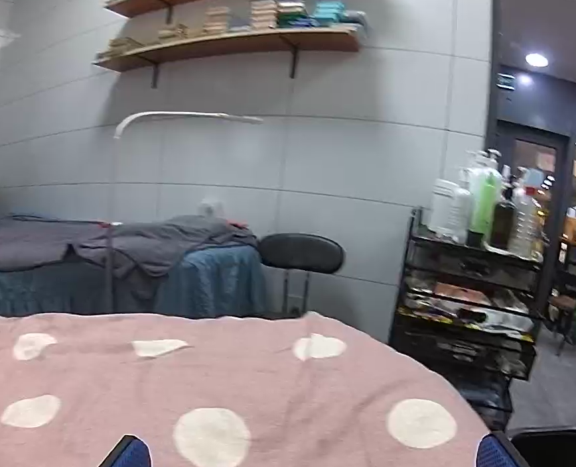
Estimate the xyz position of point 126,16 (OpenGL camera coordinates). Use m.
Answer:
(-0.832, 1.175, -1.792)

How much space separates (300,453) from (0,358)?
428 mm

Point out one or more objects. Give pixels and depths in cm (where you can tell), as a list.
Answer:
- black wire cart (469, 301)
- black stool (303, 255): 144.4 cm
- blue-covered bed (101, 268): 100.3 cm

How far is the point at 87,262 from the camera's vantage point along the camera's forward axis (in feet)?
3.333

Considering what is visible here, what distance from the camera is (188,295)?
3.514 feet

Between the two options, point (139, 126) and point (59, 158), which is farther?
point (59, 158)

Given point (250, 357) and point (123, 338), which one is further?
point (123, 338)

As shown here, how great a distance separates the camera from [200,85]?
1690mm

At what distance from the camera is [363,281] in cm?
149.6

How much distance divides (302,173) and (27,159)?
1.828 m

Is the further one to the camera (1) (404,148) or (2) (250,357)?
(1) (404,148)

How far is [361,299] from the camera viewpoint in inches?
59.06

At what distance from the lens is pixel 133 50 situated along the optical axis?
1.601 metres

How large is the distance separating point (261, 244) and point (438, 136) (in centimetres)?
75.4

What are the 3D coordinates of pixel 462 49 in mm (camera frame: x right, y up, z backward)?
(612, 713, -1300)

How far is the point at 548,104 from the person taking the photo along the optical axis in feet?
12.175

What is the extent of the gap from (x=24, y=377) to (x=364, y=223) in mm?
1258

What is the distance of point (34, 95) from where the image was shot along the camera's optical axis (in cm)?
213.5
